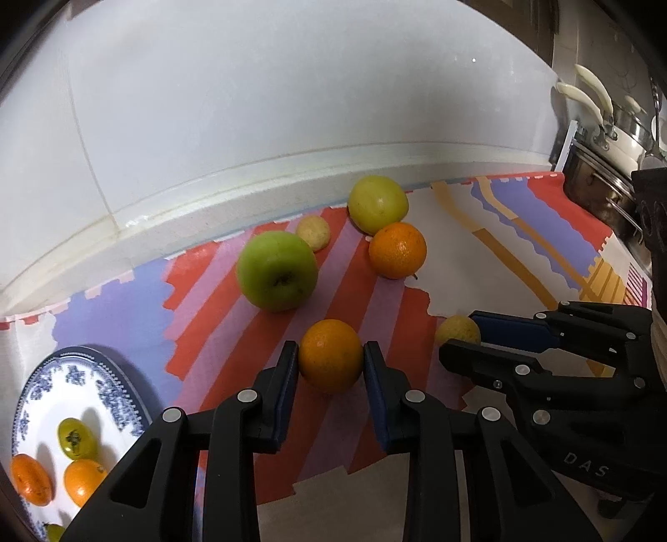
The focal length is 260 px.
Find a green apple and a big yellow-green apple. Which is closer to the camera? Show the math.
Green apple: pixel (277, 271), depth ≈ 13.6 cm
Big yellow-green apple: pixel (377, 204), depth ≈ 18.6 cm
Comparison: 13.6 < 18.6
Closer to the camera: green apple
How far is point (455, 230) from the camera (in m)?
0.22
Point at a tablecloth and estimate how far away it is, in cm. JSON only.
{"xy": [521, 234], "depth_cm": 23.1}
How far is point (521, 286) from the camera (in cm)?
17.8
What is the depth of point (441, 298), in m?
0.17
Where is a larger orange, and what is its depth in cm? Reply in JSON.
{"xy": [397, 249], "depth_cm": 16.1}
